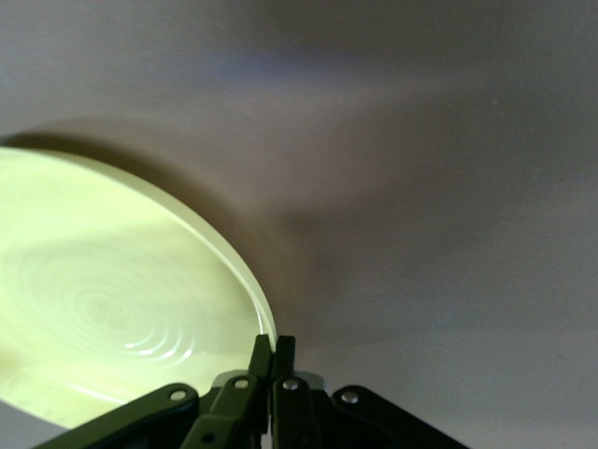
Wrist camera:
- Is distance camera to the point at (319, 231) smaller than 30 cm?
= Yes.
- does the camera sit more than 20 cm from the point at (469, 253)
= No.
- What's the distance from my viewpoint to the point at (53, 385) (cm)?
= 21.2
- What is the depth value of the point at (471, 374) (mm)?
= 169
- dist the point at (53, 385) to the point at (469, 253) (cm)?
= 23.8
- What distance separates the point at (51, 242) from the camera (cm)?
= 15.5
